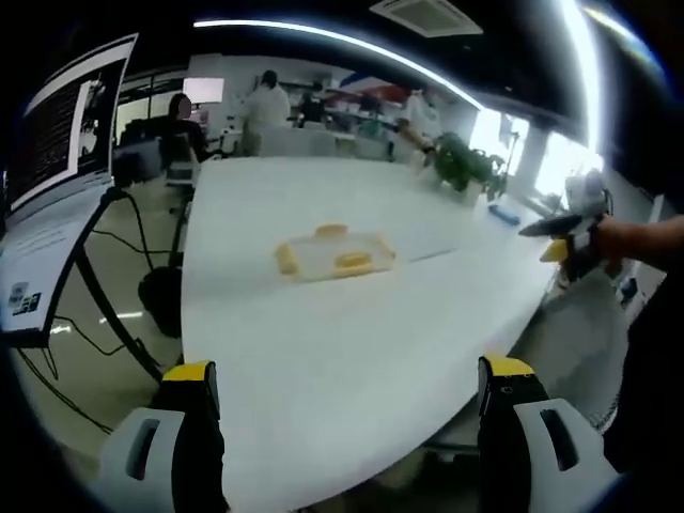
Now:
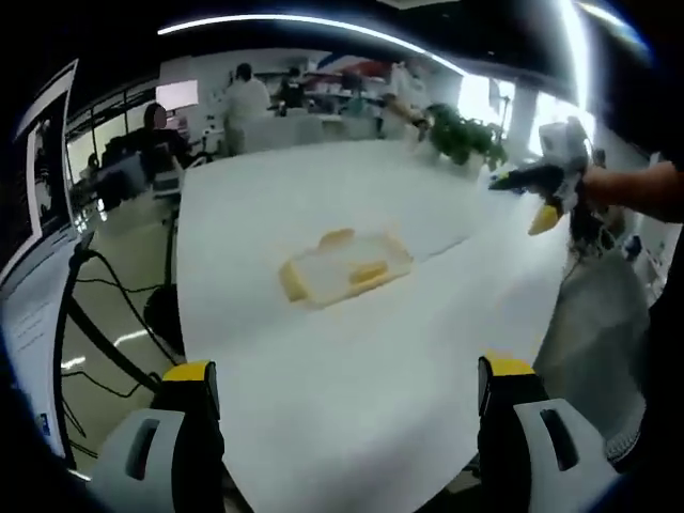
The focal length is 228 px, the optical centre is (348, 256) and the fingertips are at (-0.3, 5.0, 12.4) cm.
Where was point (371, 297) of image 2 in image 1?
[355, 283]
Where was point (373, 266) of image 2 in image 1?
[357, 254]
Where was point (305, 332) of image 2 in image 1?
[290, 299]
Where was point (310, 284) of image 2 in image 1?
[302, 263]
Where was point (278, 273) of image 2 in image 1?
[275, 251]
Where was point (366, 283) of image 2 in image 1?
[350, 269]
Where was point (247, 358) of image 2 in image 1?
[236, 316]
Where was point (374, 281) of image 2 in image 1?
[358, 269]
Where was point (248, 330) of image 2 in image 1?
[241, 292]
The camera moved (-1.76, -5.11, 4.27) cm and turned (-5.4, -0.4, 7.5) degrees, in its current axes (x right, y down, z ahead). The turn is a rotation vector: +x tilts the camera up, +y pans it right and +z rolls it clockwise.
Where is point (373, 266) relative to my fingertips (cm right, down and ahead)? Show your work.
In image 1: (357, 254)
Lens distortion: small
With the camera's turn undone = (357, 254) rotated by (5.4, 0.4, -7.5) degrees = (357, 231)
Shift in y = 231 - 266 = -35 px
Pixels from centre = 231 - 256 = -25 px
Depth = (focal length · move down - pixels from centre · move ahead) / shift = (228 · (-5.11) - (-25) · 4.27) / (-35) = (-1165.08 - (-106.75)) / (-35) = -1058.33 / (-35) = 30.2 cm
Right of the camera = (x - centre x) · depth / focal length = (373 - 348) · 30.2 / 228 = 3.3 cm
Down from the camera = (y - centre y) · depth / focal length = (266 - 256) · 30.2 / 228 = 1.3 cm
Offset = (right, down, depth) - fingertips = (3.3, 1.3, 30.2) - (-0.3, 5.0, 12.4) = (3.6, -3.7, 17.8) cm
Between the fingers? no
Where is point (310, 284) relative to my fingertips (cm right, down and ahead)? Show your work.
In image 1: (302, 263)
Lens distortion: small
With the camera's turn undone = (302, 263) rotated by (5.4, 0.4, -7.5) degrees = (304, 247)
Shift in y = 247 - 284 = -37 px
Pixels from centre = 247 - 256 = -9 px
Depth = (focal length · move down - pixels from centre · move ahead) / shift = (228 · (-5.11) - (-9) · 4.27) / (-37) = (-1165.08 - (-38.43)) / (-37) = -1126.65 / (-37) = 30.5 cm
Right of the camera = (x - centre x) · depth / focal length = (310 - 348) · 30.5 / 228 = -5.1 cm
Down from the camera = (y - centre y) · depth / focal length = (284 - 256) · 30.5 / 228 = 3.7 cm
Offset = (right, down, depth) - fingertips = (-5.1, 3.7, 30.5) - (-0.3, 5.0, 12.4) = (-4.8, -1.3, 18.1) cm
Between the fingers? no
